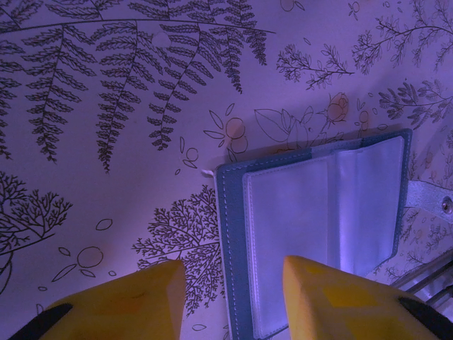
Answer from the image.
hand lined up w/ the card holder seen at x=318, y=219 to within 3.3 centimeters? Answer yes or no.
No.
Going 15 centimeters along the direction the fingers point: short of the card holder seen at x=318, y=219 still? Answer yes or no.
No.
